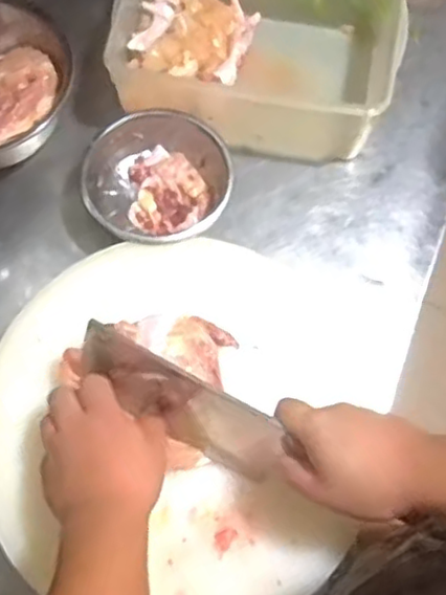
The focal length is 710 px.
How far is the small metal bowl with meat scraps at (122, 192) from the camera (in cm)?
79.7
